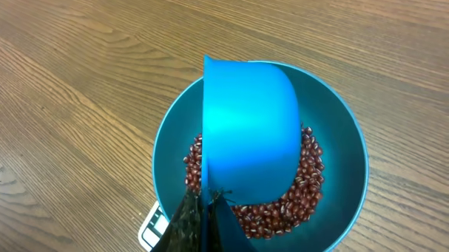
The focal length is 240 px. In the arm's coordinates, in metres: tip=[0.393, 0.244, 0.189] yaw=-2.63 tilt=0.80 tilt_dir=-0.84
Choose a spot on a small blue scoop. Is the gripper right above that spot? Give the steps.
Small blue scoop: pixel (249, 126)
Going straight down, the gripper lands at: (242, 205)
Gap right in the image ≈ 0.017 m
Gap up in the image ≈ 0.033 m
Image right, in the arm's axes = (cos(yaw), sin(yaw)) = (cos(-2.63), sin(-2.63)) = (-0.872, -0.490)
Image up, in the arm's axes = (-sin(yaw), cos(yaw)) = (0.490, -0.872)
Move = gap right × image right + gap up × image up = 0.017 × (-0.872, -0.490) + 0.033 × (0.490, -0.872) = (0.001, -0.037) m
Target = tip + move = (0.393, 0.244) + (0.001, -0.037) = (0.394, 0.207) m
Length of the move = √(0.001² + (-0.037)²) = 0.037 m
Lined up (within 0.02 m)? 0.037 ≥ 0.02, so no
